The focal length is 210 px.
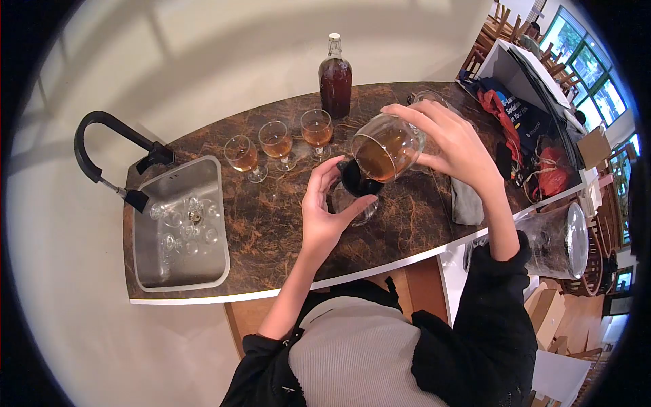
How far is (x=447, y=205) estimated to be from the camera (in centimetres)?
54.6

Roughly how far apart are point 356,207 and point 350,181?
0.05 metres

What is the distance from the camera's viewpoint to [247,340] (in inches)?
12.53

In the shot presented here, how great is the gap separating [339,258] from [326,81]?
47.5 cm

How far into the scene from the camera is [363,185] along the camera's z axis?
1.008 feet

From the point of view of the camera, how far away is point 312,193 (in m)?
0.28

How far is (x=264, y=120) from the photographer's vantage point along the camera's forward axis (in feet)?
2.11

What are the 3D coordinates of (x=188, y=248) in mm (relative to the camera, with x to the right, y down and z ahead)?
(-566, 172, 716)

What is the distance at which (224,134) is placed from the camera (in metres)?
0.64

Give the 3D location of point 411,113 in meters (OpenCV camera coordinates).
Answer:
(0.095, -0.103, 0.200)

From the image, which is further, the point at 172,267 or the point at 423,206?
the point at 172,267

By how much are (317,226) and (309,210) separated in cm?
2.4

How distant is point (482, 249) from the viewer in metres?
0.34

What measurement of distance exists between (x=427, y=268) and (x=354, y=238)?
2.051 ft

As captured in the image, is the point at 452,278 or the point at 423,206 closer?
the point at 423,206

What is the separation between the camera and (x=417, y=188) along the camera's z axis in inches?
22.12

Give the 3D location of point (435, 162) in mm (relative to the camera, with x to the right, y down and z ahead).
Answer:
(145, -59, 243)

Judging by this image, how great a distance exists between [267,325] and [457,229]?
55.7 cm

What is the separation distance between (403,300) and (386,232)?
104.2cm

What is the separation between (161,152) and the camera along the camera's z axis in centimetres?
63.4
